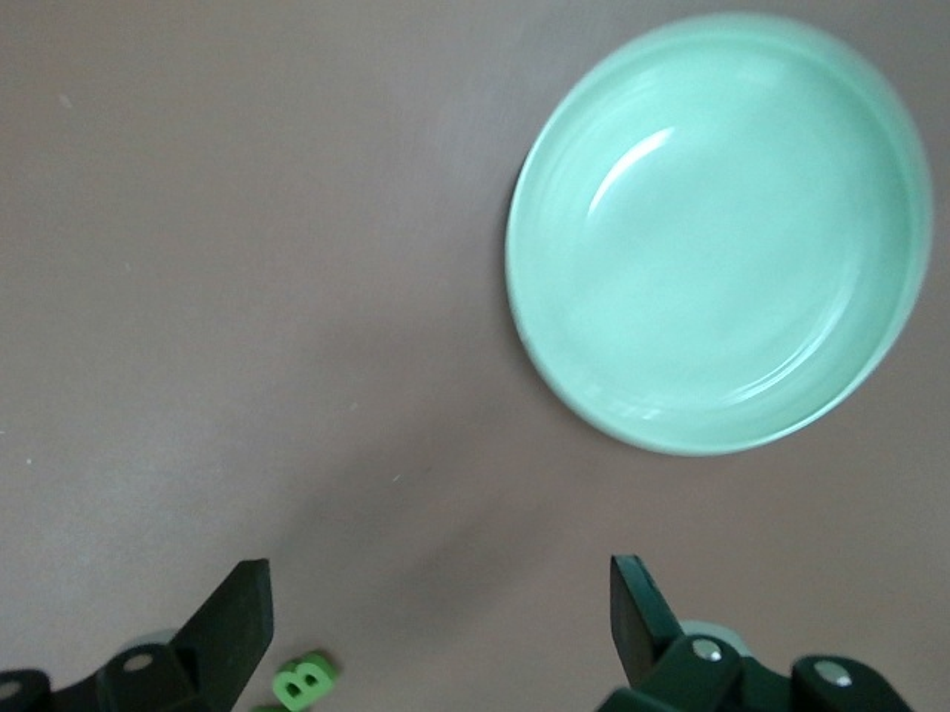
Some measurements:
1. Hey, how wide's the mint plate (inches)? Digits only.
7.9
